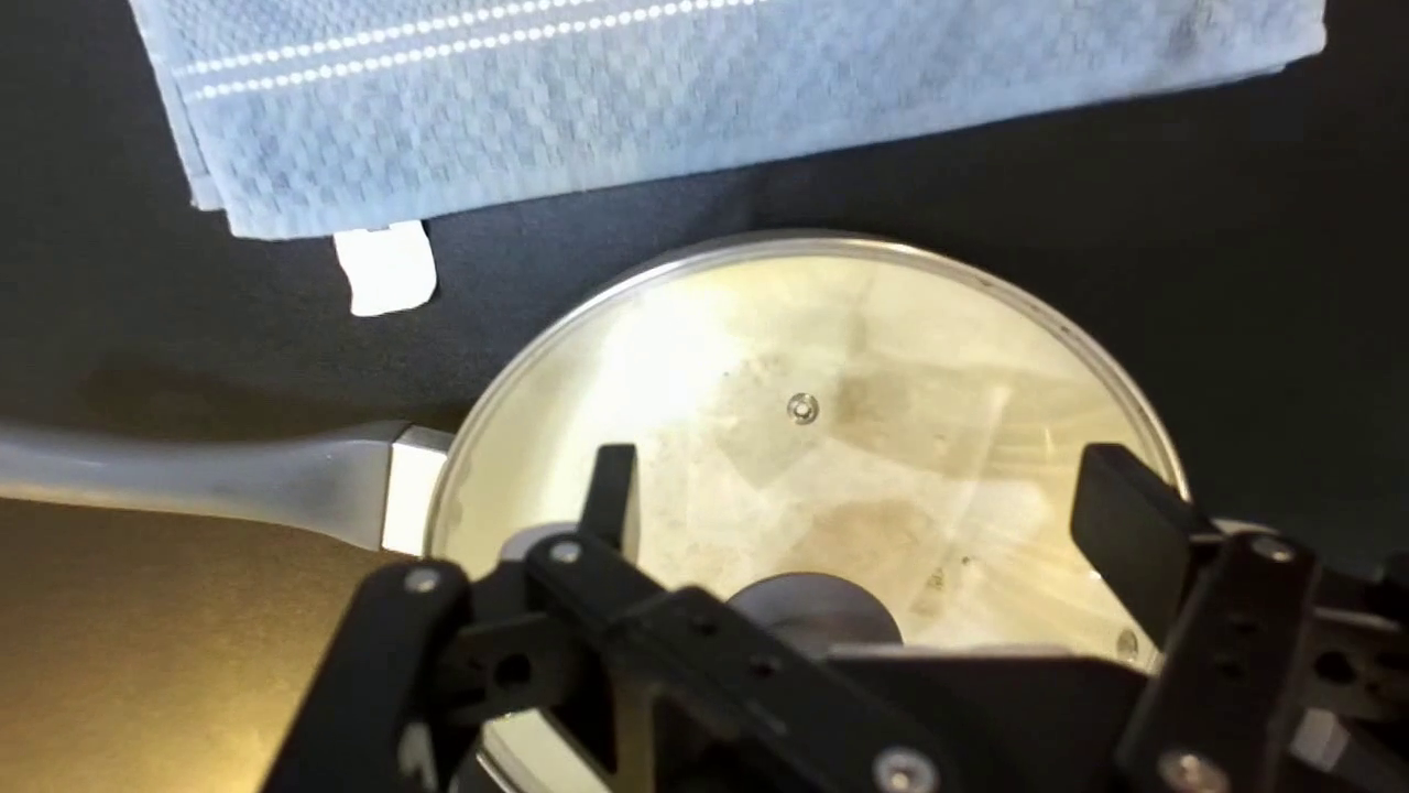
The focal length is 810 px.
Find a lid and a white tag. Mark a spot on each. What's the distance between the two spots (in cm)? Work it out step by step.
Lid: at (815, 332), depth ≈ 32.6 cm
White tag: at (389, 267), depth ≈ 32.1 cm
Offset across the image ≈ 17.2 cm
Depth offset = 32.6 - 32.1 = 0.5 cm
Total distance = √(offset across the image² + depth offset²) = √(17.2² + 0.5²) = 17.2 cm
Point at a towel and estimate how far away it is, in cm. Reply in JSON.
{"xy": [716, 111], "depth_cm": 29.8}
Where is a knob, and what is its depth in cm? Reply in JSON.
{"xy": [817, 604], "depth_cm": 24.9}
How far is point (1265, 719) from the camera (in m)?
0.08
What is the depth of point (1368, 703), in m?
0.11
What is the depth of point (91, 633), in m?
0.38
